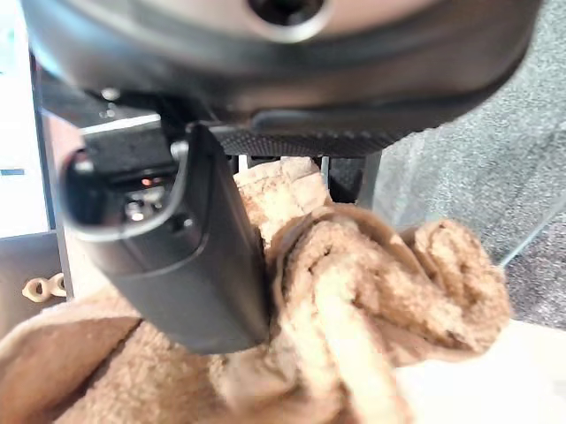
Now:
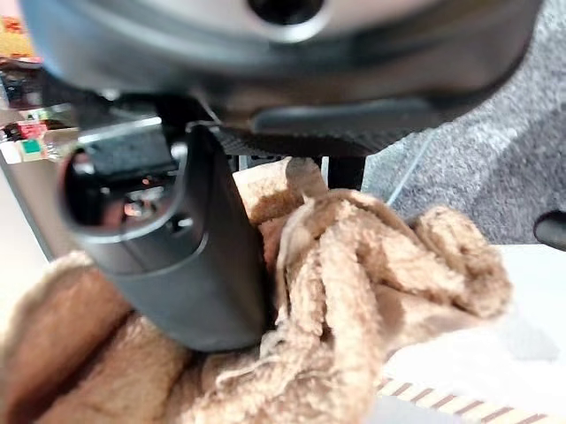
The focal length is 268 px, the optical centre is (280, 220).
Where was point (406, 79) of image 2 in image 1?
on the gripper
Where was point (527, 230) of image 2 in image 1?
out of view
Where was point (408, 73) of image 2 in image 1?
on the gripper
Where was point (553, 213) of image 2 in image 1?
out of view
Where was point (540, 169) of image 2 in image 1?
out of view
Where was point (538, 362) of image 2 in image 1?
out of view
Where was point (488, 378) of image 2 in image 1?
out of view
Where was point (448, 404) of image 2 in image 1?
out of view
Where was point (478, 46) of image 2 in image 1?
on the gripper
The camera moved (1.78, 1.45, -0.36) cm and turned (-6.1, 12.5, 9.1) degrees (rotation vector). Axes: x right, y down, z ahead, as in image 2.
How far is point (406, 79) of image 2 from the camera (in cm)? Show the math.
Same point in image 1: it moves with the camera, so can't triangulate
Depth by eye ≈ 5.1 cm
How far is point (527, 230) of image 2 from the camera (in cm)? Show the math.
Same point in image 1: out of view, so can't triangulate
Depth by eye ≈ 49.2 cm
